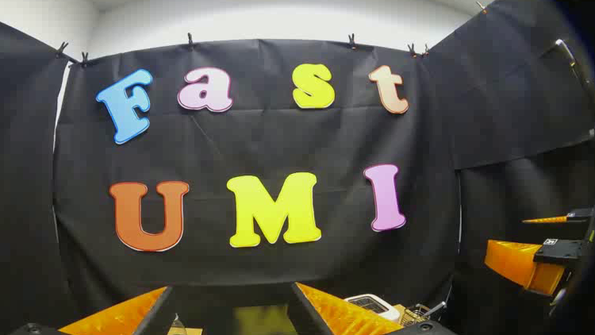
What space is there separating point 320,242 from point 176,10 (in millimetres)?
1564

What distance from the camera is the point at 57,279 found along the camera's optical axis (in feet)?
1.708

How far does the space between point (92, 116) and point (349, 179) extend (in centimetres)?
107.1

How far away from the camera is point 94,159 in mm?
733

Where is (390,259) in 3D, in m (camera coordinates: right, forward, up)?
(0.401, 0.925, -0.409)

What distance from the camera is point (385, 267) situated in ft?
2.997

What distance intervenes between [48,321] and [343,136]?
142.8 centimetres

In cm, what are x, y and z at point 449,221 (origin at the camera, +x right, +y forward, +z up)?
(63.8, 87.9, -23.0)

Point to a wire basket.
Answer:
[416,313]

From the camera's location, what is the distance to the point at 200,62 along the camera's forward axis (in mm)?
902

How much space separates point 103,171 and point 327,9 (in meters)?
1.435

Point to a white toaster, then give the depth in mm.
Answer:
(376, 304), 594 mm

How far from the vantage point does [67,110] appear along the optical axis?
0.699 m

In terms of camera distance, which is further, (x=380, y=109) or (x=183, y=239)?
(x=380, y=109)

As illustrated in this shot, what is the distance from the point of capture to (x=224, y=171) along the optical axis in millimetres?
869

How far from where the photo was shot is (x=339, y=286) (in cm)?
85.2

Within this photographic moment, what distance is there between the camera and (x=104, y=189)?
0.734 m

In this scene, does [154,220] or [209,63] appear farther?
[209,63]

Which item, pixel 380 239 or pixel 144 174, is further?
pixel 380 239
